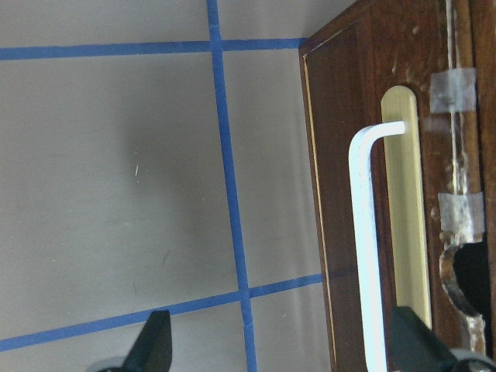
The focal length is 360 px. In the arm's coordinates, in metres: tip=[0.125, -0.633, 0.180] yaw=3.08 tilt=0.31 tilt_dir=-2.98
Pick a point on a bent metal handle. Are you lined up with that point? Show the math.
Bent metal handle: at (360, 146)
Going straight down, the gripper lands at: (204, 240)
Error right in the picture: about 0.066 m
Error up in the picture: about 0.077 m
Picture right, in the arm's axes = (cos(yaw), sin(yaw)) = (cos(3.08), sin(3.08)) = (-0.998, 0.062)
Picture up, in the arm's axes = (-sin(yaw), cos(yaw)) = (-0.062, -0.998)
Move = error right * picture right + error up * picture up = 0.066 * (-0.998, 0.062) + 0.077 * (-0.062, -0.998) = (-0.071, -0.073) m
Target = tip + move = (0.125, -0.633) + (-0.071, -0.073) = (0.054, -0.706) m
Distance to move = sqrt((-0.071)^2 + (-0.073)^2) = 0.102 m
Lined up (within 0.02 m)? 0.102 >= 0.02, so no
